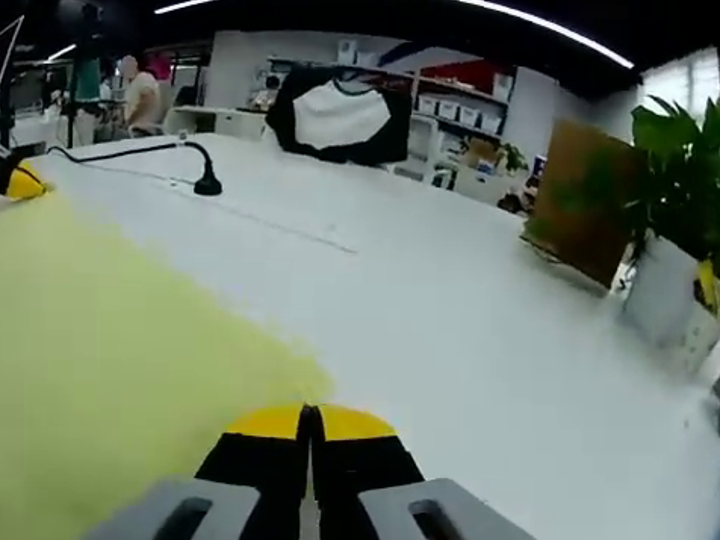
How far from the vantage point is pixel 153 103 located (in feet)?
5.679

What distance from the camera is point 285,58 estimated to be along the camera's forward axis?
471.7cm

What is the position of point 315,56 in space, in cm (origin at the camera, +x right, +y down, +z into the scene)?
(-64.3, -369.3, 460.9)

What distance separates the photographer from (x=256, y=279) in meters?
0.220

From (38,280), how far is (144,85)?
2354mm

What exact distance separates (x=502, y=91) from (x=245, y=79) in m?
4.520

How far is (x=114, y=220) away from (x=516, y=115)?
5049 millimetres

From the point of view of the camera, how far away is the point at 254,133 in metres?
3.158

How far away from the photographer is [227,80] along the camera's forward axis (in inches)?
196.36

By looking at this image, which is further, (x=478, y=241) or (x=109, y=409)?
(x=478, y=241)

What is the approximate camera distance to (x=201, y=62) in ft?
15.719

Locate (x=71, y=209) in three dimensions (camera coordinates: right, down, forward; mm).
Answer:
(-303, -64, 232)

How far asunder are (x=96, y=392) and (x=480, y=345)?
23.0 cm

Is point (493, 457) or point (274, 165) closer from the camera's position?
point (493, 457)

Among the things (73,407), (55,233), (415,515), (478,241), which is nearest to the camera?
(415,515)

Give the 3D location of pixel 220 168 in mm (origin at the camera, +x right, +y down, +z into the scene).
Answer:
(-240, -178, 498)

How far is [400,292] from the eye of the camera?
0.255 metres

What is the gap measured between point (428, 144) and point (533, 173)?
125.4cm

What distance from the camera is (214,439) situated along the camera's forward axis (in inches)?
4.03

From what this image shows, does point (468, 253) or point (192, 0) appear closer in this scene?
point (468, 253)

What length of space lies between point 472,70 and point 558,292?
5039 millimetres

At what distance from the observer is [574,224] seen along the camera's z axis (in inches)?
19.28

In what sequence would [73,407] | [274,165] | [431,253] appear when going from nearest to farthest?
[73,407]
[431,253]
[274,165]
